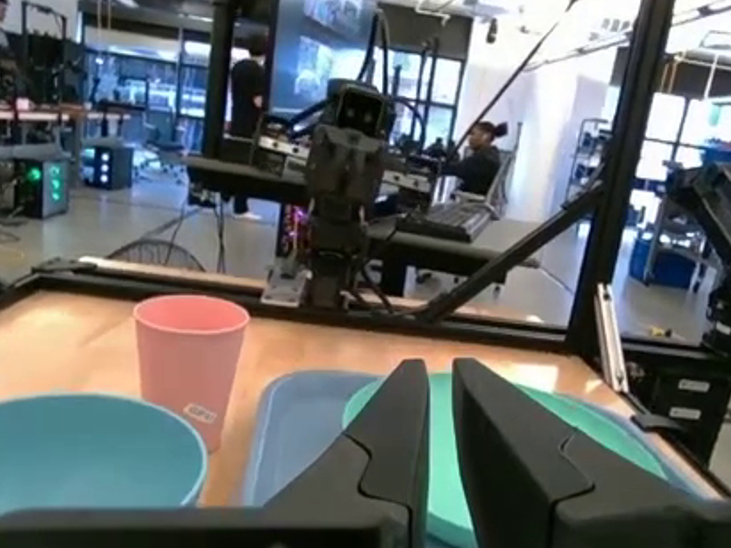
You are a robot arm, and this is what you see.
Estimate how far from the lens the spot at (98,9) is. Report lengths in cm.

517.8 cm

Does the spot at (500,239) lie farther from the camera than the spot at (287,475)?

Yes

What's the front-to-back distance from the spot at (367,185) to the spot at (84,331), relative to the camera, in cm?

10.3 cm

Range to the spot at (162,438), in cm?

35.2 cm

